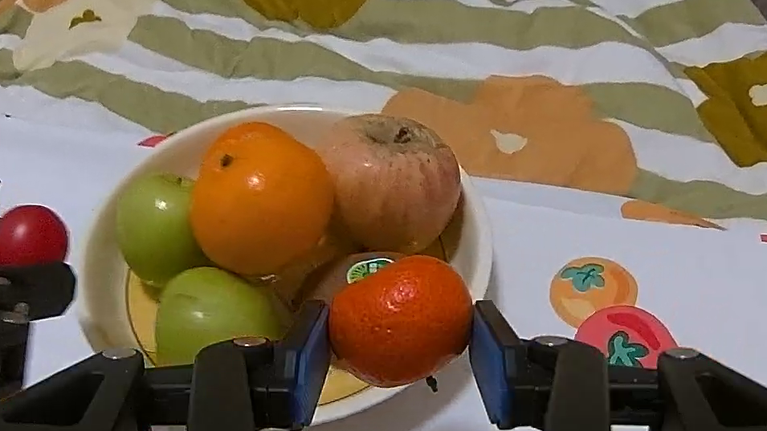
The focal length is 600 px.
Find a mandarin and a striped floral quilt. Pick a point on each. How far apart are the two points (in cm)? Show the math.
Mandarin: at (401, 318), depth ≈ 12.8 cm
Striped floral quilt: at (307, 1), depth ≈ 88.4 cm
Gap in the image plane ≈ 32.2 cm
Depth gap = 88.4 - 12.8 = 75.6 cm
Distance = √(gap in the image plane² + depth gap²) = √(32.2² + 75.6²) = 82.2 cm
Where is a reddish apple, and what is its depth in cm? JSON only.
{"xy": [395, 177], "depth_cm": 25.8}
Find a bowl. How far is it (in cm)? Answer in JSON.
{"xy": [471, 201], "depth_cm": 28.9}
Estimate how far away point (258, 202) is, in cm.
22.4
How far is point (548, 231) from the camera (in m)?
0.322
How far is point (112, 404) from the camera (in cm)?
7.3
